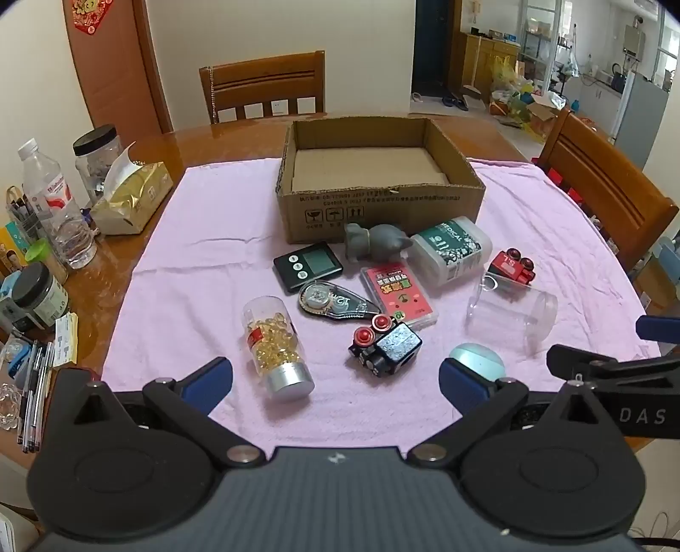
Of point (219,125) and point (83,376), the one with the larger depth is point (219,125).
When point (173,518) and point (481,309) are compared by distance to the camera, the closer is point (173,518).
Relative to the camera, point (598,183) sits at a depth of 47 centimeters.
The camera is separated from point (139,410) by 8 centimeters.
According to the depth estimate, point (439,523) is 4 centimeters from the camera.
